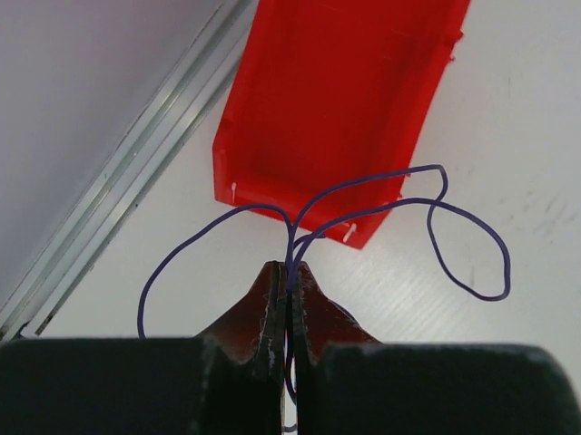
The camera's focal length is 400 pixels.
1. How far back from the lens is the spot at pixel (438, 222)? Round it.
34 centimeters
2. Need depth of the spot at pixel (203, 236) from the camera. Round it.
35 centimeters
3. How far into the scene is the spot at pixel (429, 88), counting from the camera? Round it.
25 centimeters
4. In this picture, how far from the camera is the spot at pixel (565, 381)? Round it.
3 centimeters
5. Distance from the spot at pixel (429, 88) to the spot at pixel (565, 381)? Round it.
24 centimeters
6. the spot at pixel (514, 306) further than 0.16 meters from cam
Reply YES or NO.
YES
